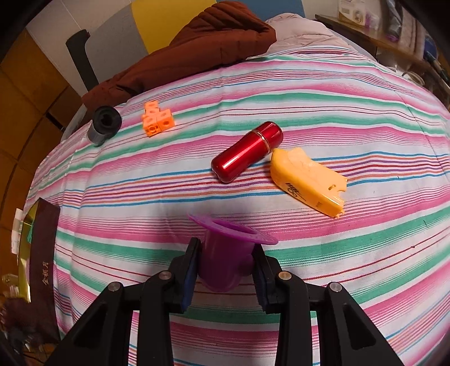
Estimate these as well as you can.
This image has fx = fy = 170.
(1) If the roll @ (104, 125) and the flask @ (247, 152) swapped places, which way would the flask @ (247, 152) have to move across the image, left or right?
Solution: left
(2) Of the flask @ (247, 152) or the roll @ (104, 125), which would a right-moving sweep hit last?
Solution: the flask
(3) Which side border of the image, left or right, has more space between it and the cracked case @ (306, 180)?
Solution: left
